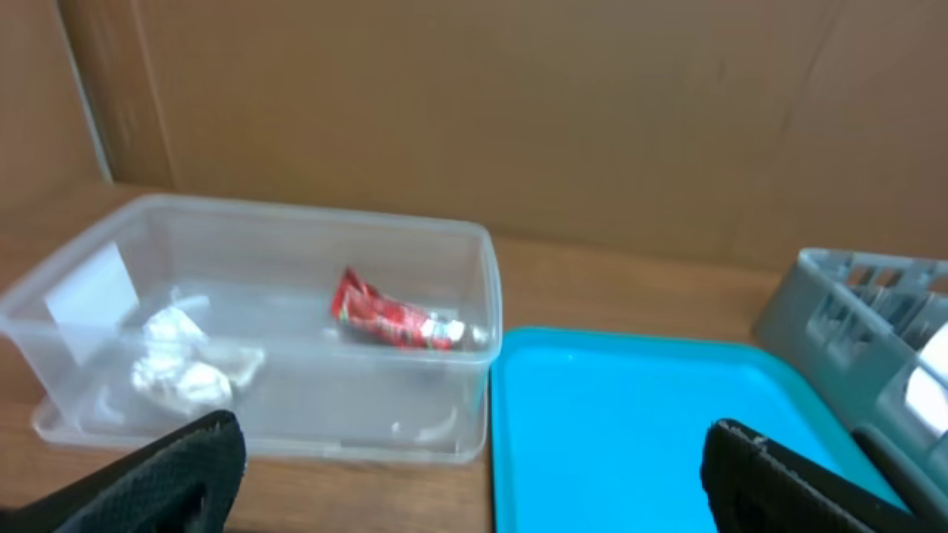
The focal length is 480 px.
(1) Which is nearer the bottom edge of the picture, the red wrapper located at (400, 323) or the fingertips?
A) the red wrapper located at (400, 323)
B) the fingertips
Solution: B) the fingertips
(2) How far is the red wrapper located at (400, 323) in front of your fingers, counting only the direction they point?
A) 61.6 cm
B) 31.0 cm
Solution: B) 31.0 cm
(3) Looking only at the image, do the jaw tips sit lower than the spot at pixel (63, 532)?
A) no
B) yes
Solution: A) no
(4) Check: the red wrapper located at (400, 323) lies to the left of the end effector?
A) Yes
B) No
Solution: A) Yes
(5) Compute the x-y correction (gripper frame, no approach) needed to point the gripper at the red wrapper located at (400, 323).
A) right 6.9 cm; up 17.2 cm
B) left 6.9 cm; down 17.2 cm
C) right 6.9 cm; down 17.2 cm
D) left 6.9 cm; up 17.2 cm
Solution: B) left 6.9 cm; down 17.2 cm
